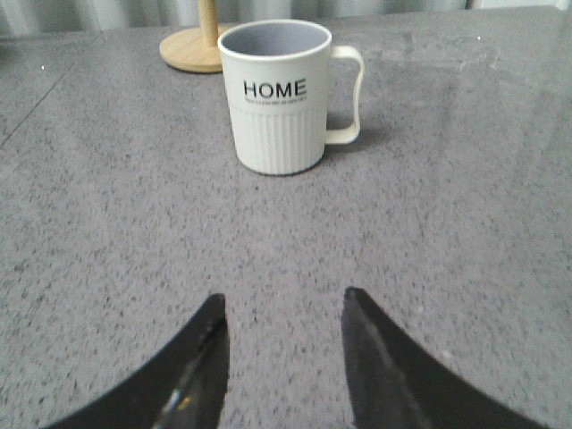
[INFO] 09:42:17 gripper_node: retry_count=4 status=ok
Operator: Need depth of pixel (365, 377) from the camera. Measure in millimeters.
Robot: 90 mm
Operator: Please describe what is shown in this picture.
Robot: A white mug bearing the word "HOME" stands on a grey speckled surface, with a round wooden base behind it and two dark gripper fingers in the foreground.
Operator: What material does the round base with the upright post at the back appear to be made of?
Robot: It appears to be made of light-coloured wood.
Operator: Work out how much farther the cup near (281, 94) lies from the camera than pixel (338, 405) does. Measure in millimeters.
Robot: 99 mm
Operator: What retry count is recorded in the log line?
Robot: The recorded retry count is 4.
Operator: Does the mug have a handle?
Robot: Yes, it does.
